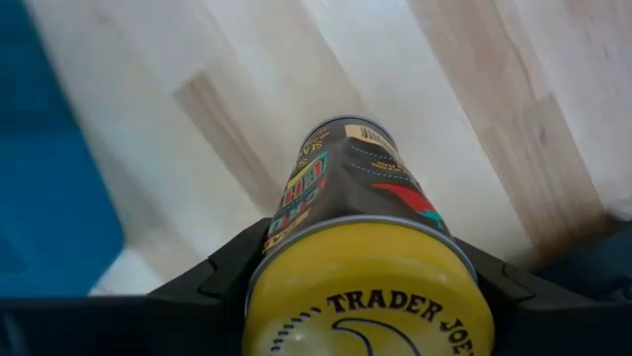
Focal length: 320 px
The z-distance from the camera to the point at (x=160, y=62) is seventeen centimetres.
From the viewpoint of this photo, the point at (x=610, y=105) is seventeen centimetres away.
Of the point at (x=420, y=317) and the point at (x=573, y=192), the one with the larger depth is the point at (x=573, y=192).
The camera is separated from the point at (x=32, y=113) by sixteen centimetres.
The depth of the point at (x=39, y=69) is seventeen centimetres.
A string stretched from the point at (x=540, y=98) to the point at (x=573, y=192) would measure six centimetres.
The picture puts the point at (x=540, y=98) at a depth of seventeen centimetres.
